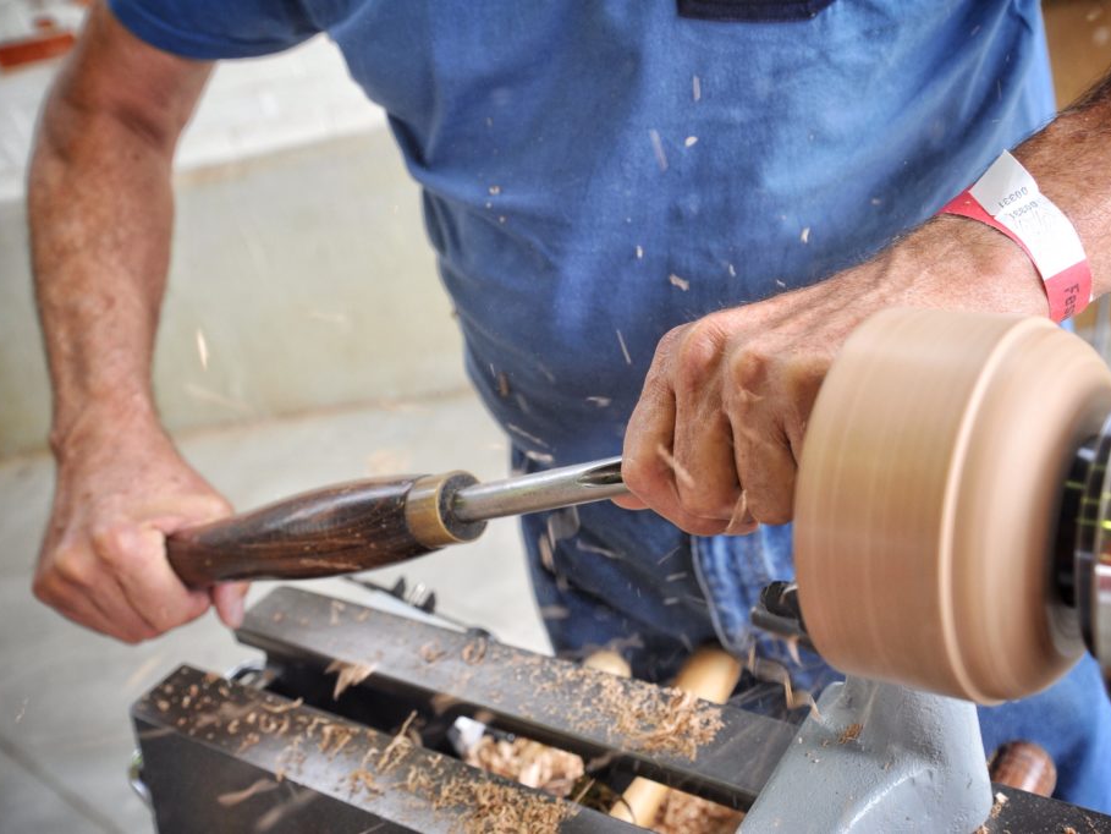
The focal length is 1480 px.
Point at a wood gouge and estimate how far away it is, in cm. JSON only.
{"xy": [373, 521], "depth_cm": 78.1}
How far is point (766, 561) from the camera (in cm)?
88.9
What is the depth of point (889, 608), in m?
0.539
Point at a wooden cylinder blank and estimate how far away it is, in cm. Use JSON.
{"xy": [945, 501], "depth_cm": 51.8}
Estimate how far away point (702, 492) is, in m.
0.645
